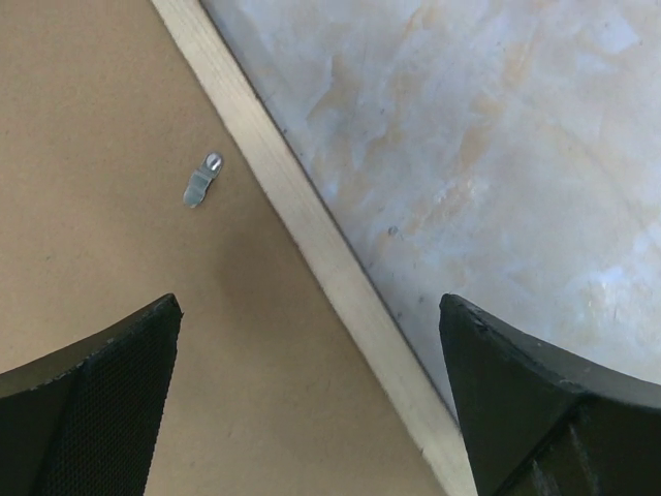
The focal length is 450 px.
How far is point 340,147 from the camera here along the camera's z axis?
6.93 inches

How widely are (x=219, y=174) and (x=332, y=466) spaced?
0.121 m

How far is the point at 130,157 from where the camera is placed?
6.92 inches

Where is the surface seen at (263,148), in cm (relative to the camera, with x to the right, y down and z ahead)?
(-2.6, -3.8, 17.1)

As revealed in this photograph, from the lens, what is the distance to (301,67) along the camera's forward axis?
17.6 cm

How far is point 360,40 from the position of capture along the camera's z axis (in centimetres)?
17.3

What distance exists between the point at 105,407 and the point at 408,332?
0.377 ft

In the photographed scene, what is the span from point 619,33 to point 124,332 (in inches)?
7.50

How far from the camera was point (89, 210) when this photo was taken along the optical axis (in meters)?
0.178

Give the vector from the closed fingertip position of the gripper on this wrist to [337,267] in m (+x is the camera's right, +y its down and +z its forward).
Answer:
(0.009, -0.012, 0.020)

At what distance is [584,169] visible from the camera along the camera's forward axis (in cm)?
16.6

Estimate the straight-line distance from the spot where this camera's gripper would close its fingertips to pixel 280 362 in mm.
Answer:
36

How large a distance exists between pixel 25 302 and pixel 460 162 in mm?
188

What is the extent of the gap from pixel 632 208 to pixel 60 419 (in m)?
0.186

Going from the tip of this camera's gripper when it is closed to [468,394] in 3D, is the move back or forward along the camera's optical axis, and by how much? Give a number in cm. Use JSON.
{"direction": "back", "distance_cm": 2.7}

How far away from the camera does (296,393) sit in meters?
0.172

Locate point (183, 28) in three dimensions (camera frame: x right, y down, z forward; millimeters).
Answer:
(-58, -86, 171)

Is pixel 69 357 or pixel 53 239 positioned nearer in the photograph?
pixel 69 357

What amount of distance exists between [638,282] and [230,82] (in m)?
0.169

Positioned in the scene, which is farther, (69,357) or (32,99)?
(32,99)

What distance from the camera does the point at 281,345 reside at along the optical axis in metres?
0.172

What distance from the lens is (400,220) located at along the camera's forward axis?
0.174m

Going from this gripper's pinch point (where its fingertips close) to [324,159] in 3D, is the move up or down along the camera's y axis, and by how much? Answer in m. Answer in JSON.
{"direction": "up", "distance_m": 0.054}

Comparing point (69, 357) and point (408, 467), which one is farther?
point (408, 467)

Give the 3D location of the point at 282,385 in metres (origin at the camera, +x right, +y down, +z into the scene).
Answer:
(-0.019, 0.053, 0.172)
